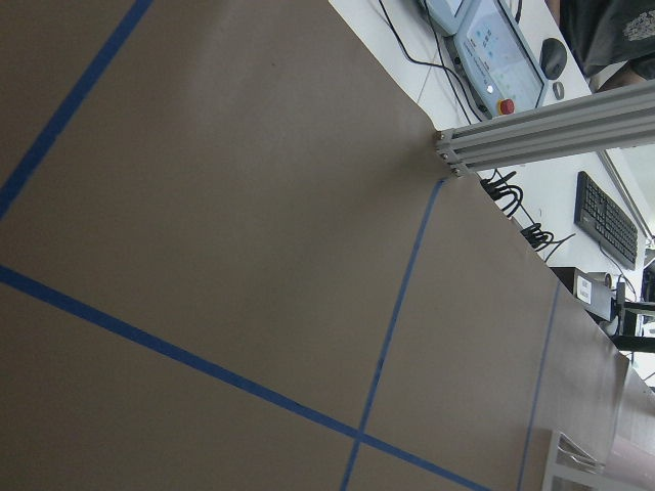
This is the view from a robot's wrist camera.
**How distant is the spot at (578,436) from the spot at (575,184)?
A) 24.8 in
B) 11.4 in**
A) 24.8 in

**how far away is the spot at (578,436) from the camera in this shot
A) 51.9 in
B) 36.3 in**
B) 36.3 in

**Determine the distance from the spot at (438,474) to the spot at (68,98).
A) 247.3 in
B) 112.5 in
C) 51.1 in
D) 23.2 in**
D) 23.2 in

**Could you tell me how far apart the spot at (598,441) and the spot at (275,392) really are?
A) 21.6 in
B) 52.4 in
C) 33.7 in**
C) 33.7 in

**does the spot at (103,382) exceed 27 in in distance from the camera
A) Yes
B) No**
B) No

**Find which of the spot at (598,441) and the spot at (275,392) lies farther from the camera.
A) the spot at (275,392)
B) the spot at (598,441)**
B) the spot at (598,441)

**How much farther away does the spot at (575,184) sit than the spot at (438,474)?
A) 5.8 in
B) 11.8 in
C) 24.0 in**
C) 24.0 in

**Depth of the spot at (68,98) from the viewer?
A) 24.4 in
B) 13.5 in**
B) 13.5 in

